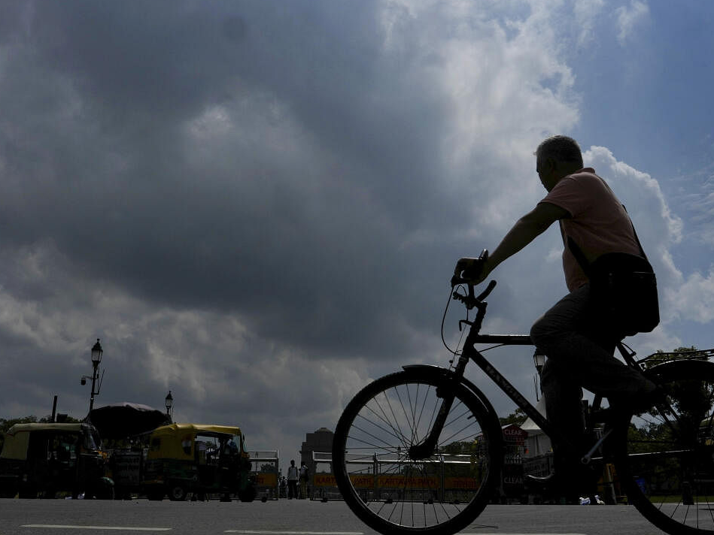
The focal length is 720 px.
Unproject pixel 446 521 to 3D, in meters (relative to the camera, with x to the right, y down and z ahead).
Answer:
(0.46, 1.30, 3.66)

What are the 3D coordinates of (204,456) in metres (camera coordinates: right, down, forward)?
(-5.24, 6.52, 25.04)

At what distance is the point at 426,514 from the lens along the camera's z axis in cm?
370

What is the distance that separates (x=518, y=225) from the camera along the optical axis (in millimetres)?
3706

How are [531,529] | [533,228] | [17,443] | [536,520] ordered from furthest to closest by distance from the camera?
1. [17,443]
2. [536,520]
3. [531,529]
4. [533,228]

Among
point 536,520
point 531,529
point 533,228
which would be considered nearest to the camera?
point 533,228

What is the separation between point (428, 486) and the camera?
386 cm

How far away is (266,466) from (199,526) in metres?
25.2

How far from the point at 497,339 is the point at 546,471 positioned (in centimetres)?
74

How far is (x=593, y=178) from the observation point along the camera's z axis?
147 inches

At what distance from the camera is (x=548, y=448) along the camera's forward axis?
3802mm

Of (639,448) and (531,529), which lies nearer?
(639,448)

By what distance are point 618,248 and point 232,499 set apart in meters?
26.0

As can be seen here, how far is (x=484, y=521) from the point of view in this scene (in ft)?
18.4

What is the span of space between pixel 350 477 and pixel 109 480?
72.1 ft

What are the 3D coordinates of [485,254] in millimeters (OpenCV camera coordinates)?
(678, -69, 3742)

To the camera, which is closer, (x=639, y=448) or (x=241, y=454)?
(x=639, y=448)

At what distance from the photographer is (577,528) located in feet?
15.1

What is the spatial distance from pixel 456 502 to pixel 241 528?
1415 millimetres

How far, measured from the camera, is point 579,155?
4.02m

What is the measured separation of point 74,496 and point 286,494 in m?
13.0

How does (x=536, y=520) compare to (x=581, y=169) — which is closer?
(x=581, y=169)

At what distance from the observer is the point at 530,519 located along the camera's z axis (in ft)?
19.9
